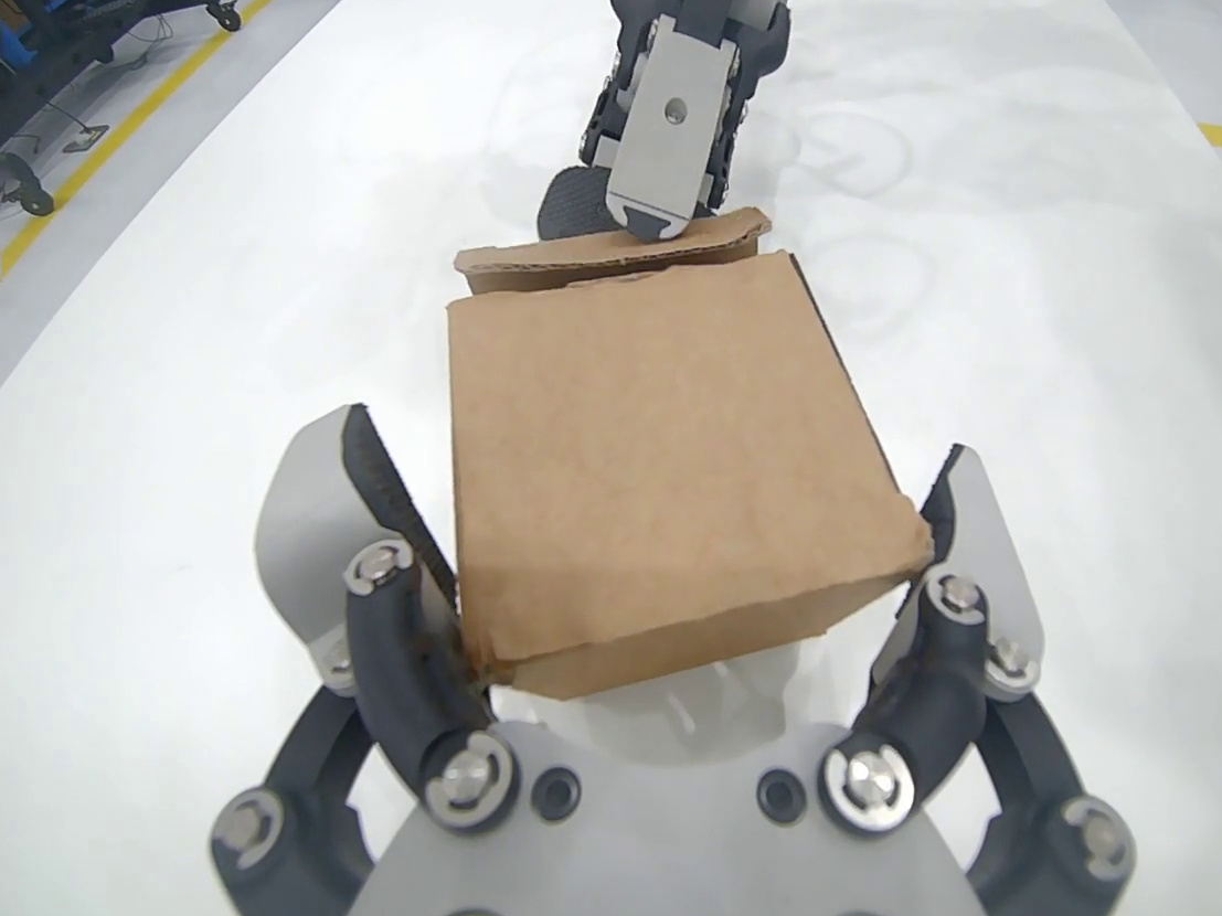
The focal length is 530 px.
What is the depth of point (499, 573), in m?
0.08
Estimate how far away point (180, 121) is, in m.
1.46
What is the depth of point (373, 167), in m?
0.27
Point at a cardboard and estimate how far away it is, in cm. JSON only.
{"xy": [675, 480], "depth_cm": 9.3}
